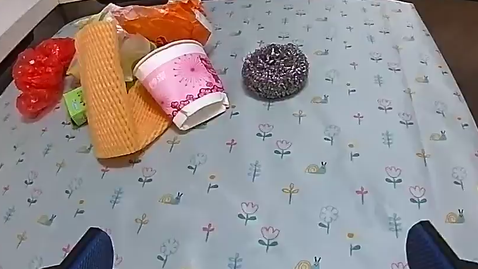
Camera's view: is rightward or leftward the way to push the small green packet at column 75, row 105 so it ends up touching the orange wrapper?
rightward
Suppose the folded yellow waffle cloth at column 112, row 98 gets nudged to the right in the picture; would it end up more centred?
yes
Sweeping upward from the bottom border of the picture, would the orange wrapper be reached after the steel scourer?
yes
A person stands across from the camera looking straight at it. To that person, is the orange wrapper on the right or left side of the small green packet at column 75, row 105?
left
